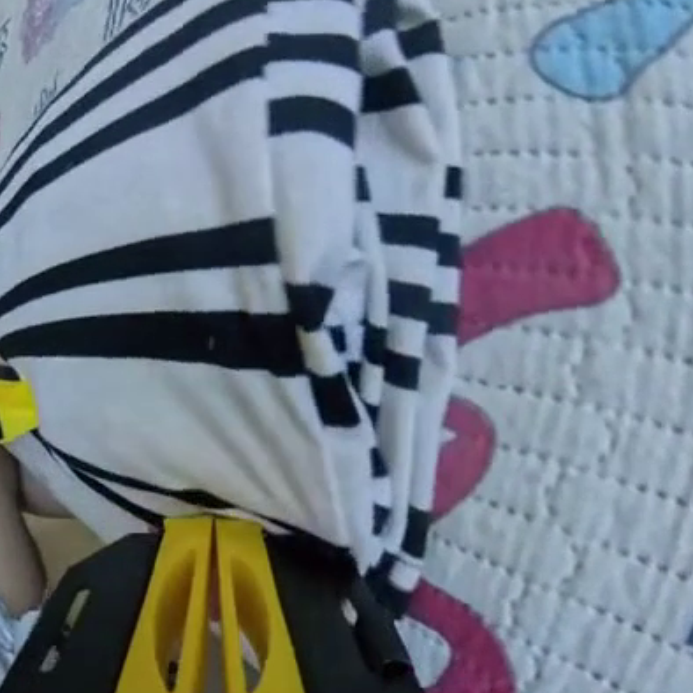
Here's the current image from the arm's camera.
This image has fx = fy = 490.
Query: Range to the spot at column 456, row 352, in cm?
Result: Roughly 12.6 centimeters from the viewpoint.
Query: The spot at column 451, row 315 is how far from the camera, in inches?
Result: That's 4.9 inches.
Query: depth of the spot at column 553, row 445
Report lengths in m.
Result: The spot at column 553, row 445 sits about 0.109 meters away.
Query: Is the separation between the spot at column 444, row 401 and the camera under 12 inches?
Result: yes
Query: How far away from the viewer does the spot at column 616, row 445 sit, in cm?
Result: Around 10.1 centimeters.
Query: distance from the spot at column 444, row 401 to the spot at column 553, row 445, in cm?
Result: ~2.9 centimeters
